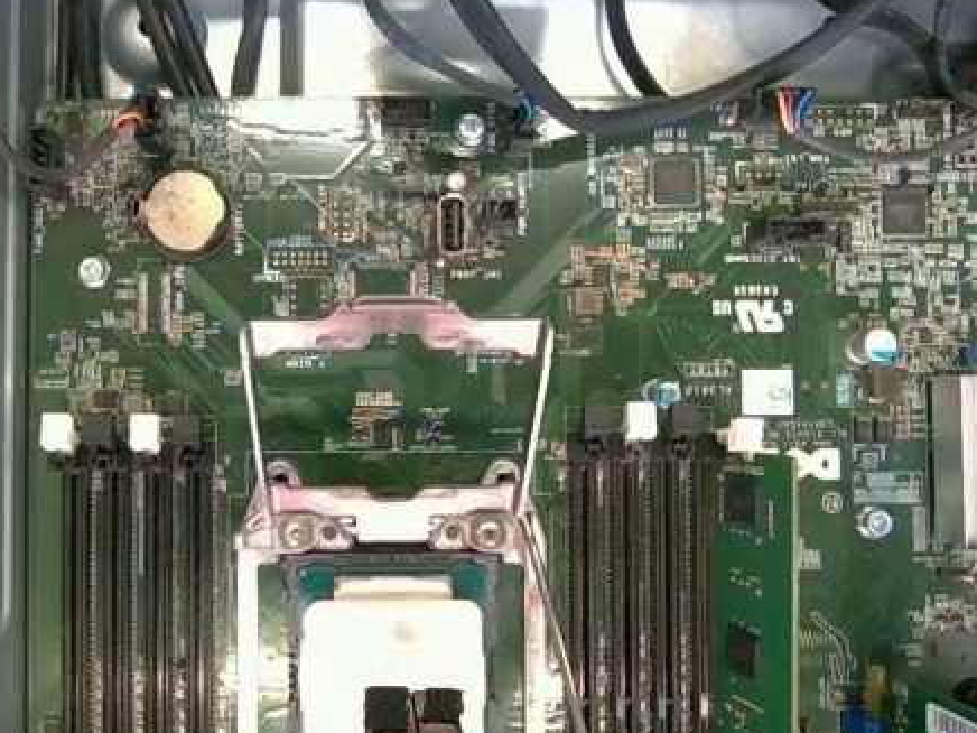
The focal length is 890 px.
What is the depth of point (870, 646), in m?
0.219
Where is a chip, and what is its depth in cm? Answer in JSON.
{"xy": [675, 173], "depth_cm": 22.3}
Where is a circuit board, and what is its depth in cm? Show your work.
Location: (715, 274)
Endpoints: (31, 477), (929, 484)
Span in the image = √((929 - 31)² + (484 - 477)²) = 898 px
Real span ≈ 22.3 cm
Depth = focal length × real span / span in the image = 890 × 22.3 / 898 = 22.1 cm
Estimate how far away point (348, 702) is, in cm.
20.6
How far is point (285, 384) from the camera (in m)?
0.221
